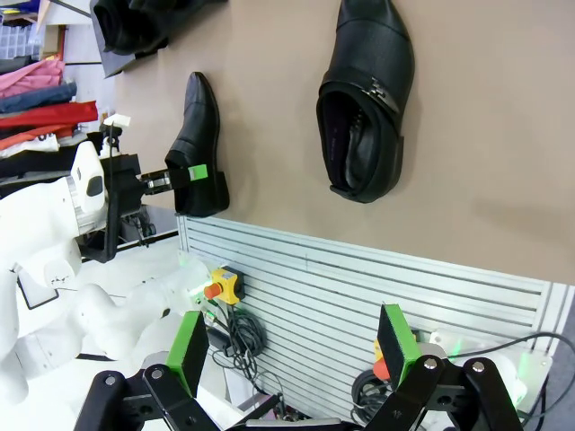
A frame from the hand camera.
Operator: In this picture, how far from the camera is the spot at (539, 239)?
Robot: ~0.285 m.
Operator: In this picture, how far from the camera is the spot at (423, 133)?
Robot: ~0.351 m.
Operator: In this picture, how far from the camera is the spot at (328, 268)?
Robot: ~0.670 m.
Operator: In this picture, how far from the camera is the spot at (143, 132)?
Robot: ~0.780 m.
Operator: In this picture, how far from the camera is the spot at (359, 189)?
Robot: ~0.347 m.
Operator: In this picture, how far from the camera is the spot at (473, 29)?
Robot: ~0.273 m.
